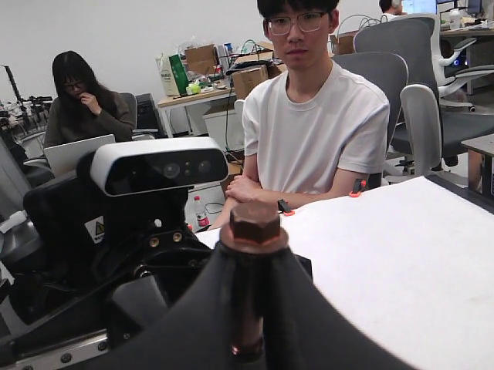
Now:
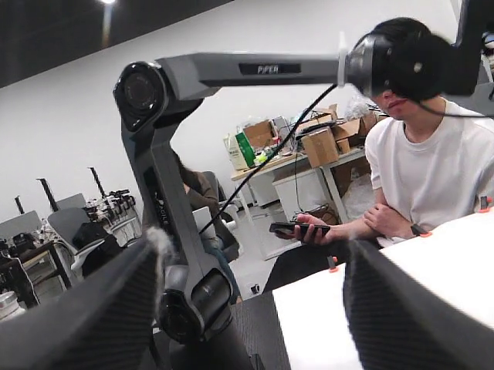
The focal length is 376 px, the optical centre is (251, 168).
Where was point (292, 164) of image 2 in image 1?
[226, 99]
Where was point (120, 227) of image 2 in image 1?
[33, 137]
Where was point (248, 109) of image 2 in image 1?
[193, 28]
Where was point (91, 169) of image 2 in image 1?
[6, 67]
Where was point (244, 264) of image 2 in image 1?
hidden
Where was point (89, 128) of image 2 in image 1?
[6, 19]
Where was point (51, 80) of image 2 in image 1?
out of view
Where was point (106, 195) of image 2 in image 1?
[24, 100]
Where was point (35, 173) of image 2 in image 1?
out of view
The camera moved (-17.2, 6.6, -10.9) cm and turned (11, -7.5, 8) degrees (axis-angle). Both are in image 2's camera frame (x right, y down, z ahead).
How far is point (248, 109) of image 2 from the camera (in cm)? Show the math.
Same point in image 1: (193, 28)
Lens distortion: small
Corrected for the turn = (193, 28) rotated by (-11, 7.5, -8) degrees = (231, 112)
Parallax in x = 231 - 248 = -17 px
Pixels from centre = 231 - 251 = -20 px
Depth = (focal length * move right - pixels from centre * move ahead) / parallax = (376 * (-17.2) - (-20) * (-10.9)) / (-17) = (-6467.2 - 218) / (-17) = -6685.2 / (-17) = 393.2 cm
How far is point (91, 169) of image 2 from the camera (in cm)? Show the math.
Same point in image 1: (6, 67)
Lens distortion: small
Corrected for the turn = (6, 67) rotated by (-11, 7.5, -8) degrees = (70, 174)
Parallax in x = 70 - 91 = -21 px
Pixels from centre = 70 - 251 = -181 px
Depth = (focal length * move right - pixels from centre * move ahead) / parallax = (376 * (-17.2) - (-181) * (-10.9)) / (-21) = (-6467.2 - 1972.9) / (-21) = -8440.1 / (-21) = 401.9 cm
